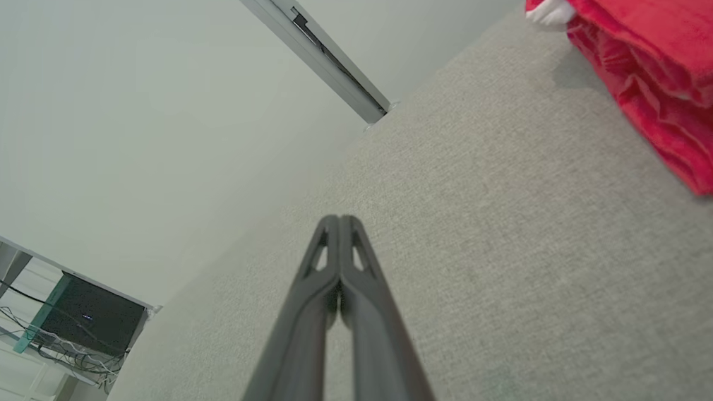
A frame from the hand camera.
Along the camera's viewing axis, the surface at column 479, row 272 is 19.1 cm out.
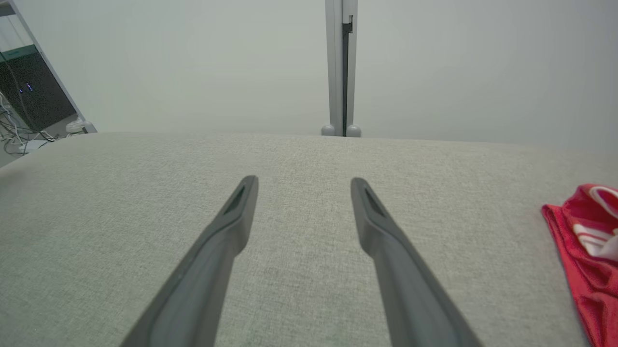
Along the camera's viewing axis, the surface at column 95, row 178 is 32.0 cm out.
